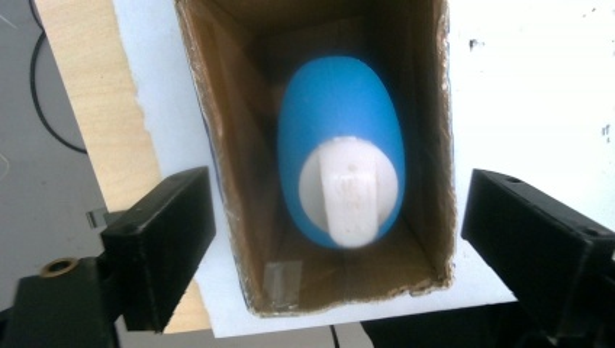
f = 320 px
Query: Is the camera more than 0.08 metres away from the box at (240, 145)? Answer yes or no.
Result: Yes.
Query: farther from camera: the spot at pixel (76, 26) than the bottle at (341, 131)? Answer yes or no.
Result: Yes.
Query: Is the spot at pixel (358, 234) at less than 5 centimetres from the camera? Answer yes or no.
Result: No.
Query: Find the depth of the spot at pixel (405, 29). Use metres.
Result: About 0.155 metres.
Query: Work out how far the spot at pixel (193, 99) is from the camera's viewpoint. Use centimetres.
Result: About 29.6 centimetres.
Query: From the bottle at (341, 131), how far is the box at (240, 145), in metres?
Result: About 0.082 metres.
